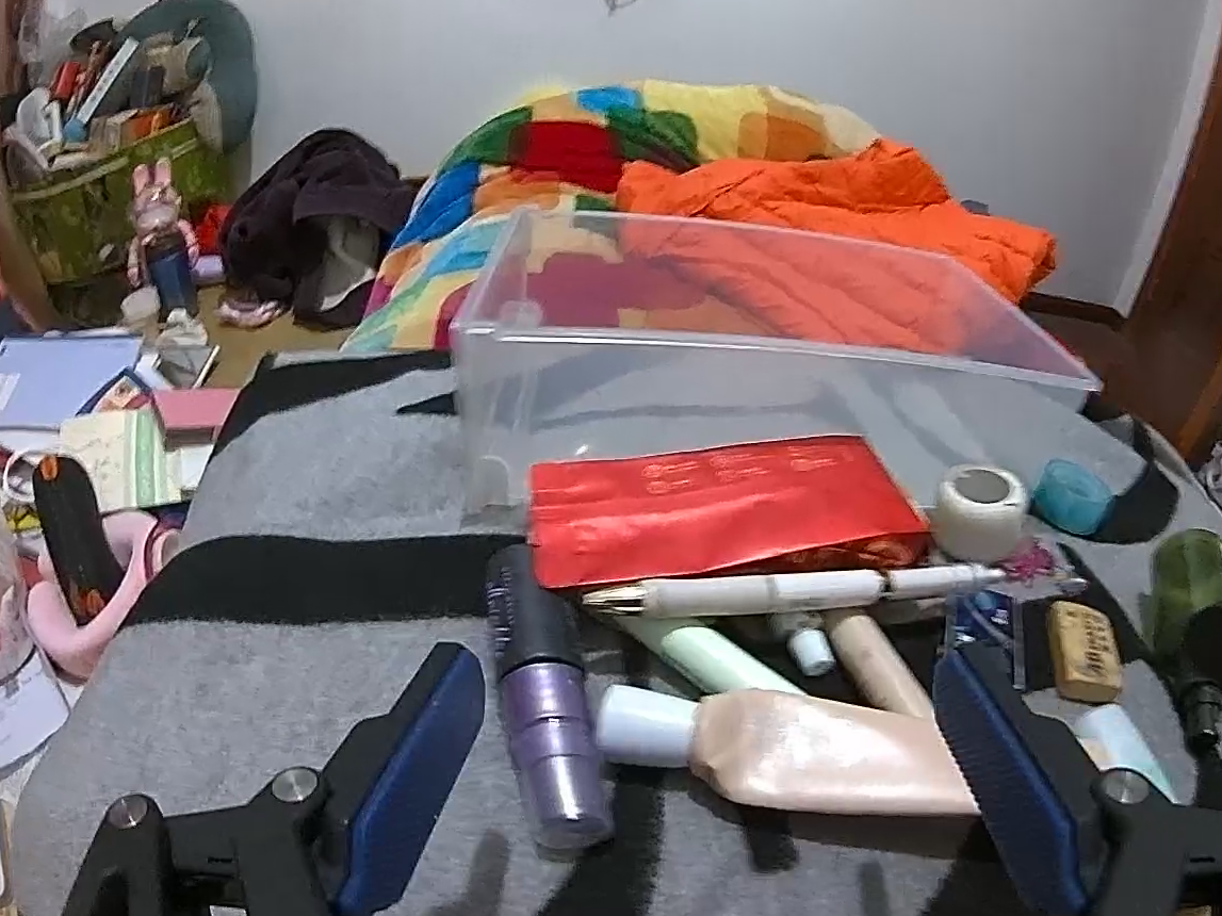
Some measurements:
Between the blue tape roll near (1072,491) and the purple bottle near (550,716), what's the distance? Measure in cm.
Around 26.6 cm, point to point.

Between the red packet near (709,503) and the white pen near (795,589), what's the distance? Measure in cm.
Around 4.0 cm, point to point.

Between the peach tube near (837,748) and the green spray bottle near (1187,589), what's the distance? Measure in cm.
Around 16.8 cm, point to point.

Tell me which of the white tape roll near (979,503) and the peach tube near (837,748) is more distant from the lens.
The white tape roll.

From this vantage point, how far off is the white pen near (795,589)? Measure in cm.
It's about 19.0 cm away.

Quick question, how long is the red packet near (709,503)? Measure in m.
Somewhere around 0.124 m.

